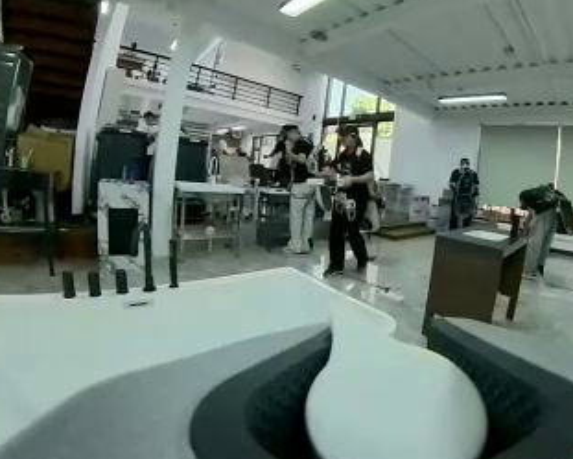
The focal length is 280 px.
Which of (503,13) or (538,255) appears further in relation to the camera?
(538,255)

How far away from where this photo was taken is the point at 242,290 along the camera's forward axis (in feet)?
4.283

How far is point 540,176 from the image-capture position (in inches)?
139.60

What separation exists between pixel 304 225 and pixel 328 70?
242.1 cm

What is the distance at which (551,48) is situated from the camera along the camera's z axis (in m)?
1.790

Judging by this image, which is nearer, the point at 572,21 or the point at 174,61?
the point at 572,21

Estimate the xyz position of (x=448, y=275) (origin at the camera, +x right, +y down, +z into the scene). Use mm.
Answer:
(1011, 333, 1595)

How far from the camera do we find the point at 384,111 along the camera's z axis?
524.6 centimetres

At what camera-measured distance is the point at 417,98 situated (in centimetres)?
466.6

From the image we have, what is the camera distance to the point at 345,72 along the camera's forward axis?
13.248 ft

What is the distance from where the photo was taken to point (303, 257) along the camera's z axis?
3640 millimetres

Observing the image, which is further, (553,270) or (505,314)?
(553,270)

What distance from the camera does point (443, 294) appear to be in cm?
164.1

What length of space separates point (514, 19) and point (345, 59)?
267.3 cm

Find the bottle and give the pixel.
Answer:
(395, 417)

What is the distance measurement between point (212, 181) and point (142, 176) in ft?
2.715

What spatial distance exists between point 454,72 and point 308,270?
3.623 m

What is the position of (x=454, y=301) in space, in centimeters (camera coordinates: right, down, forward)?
(103.4, 50.7, 157.3)
